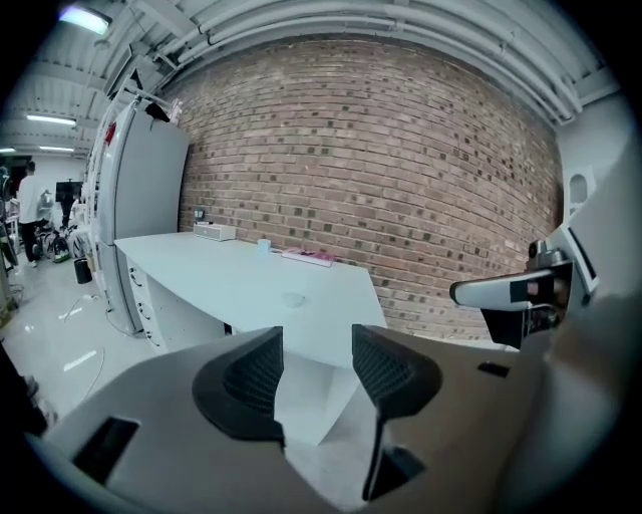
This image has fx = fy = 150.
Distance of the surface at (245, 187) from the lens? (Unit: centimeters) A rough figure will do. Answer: Approximately 84 centimetres
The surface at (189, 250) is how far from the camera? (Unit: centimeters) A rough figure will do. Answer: Approximately 54 centimetres
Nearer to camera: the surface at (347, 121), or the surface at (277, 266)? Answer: The surface at (277, 266)
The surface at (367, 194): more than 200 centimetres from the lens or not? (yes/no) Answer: No
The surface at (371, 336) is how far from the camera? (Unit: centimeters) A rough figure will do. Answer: Approximately 8 centimetres
